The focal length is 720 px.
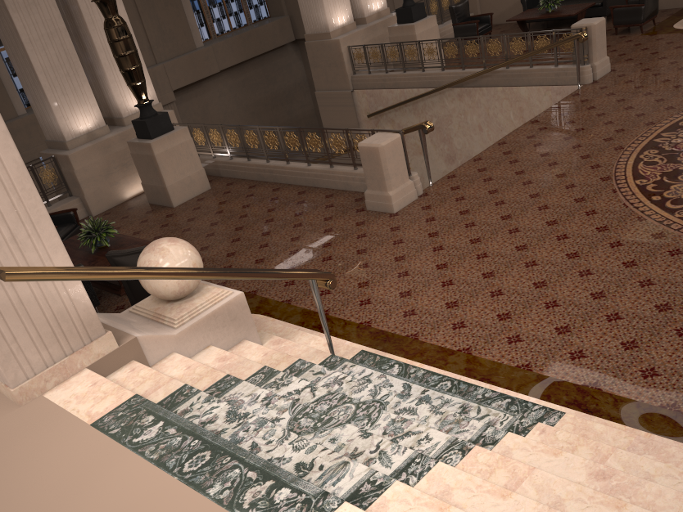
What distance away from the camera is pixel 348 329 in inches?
252

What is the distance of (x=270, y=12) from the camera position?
22612 mm

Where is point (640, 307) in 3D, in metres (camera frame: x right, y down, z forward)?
(2.35, 0.40, 5.64)

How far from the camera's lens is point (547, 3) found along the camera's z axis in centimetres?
1462

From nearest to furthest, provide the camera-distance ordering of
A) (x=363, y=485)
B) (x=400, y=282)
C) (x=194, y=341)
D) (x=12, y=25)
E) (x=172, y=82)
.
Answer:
(x=363, y=485) < (x=194, y=341) < (x=400, y=282) < (x=12, y=25) < (x=172, y=82)

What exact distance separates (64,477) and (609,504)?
277 cm

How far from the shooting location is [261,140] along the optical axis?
10.6 meters

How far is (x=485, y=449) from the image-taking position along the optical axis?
12.2ft

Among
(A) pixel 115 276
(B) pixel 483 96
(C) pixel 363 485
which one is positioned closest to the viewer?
(C) pixel 363 485

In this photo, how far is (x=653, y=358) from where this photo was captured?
5016mm

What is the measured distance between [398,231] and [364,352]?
2.61m

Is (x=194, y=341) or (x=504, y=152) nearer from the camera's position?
(x=194, y=341)

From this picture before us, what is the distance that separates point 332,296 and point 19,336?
3.19 metres

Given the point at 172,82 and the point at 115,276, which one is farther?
the point at 172,82

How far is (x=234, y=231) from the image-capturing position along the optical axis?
926cm

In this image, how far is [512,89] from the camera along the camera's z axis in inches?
483

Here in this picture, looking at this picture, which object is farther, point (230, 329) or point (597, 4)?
point (597, 4)

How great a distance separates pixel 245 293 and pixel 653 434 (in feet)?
14.5

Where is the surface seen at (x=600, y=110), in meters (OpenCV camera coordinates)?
(3.52, -1.95, 10.11)

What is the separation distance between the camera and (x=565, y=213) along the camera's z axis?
747cm

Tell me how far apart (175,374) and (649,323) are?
11.6 ft

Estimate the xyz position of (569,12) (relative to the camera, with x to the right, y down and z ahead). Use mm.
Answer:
(4263, -4495, 14191)

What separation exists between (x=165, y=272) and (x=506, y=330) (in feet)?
9.21
